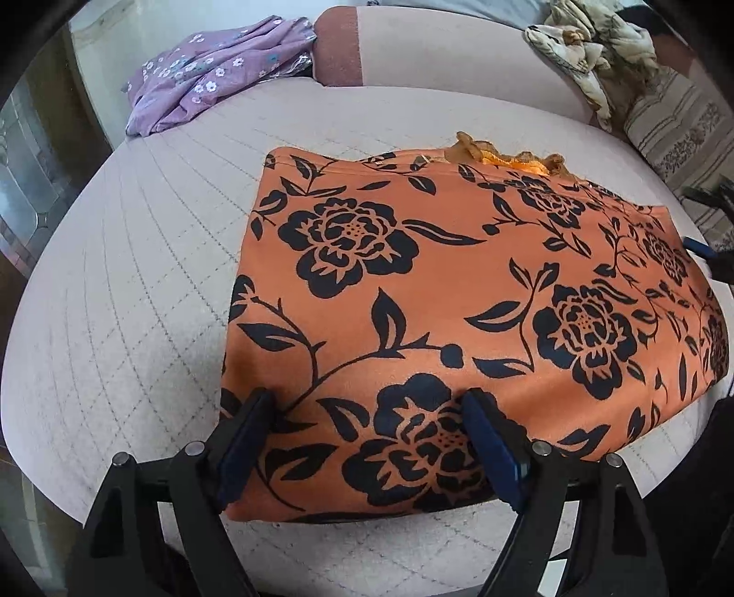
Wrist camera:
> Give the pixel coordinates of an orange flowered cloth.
(459, 285)
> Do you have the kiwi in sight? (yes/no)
no
